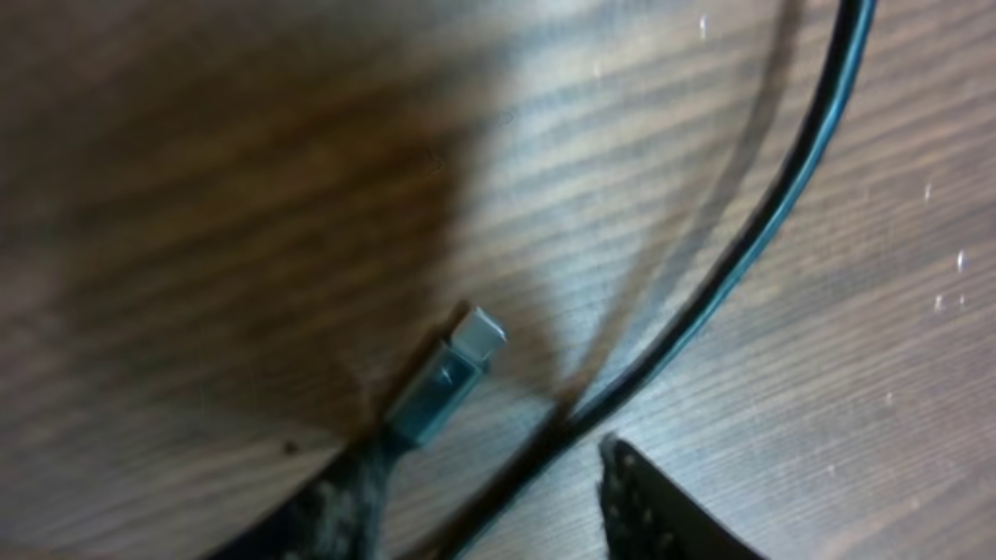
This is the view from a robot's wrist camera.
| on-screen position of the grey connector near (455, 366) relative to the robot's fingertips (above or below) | Above. |
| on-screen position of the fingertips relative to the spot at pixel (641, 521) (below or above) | Above. |
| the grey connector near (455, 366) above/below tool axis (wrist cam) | 0.015 metres up. |
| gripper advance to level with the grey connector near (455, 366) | 0.009 metres. |
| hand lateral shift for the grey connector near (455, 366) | 0.007 metres left. |
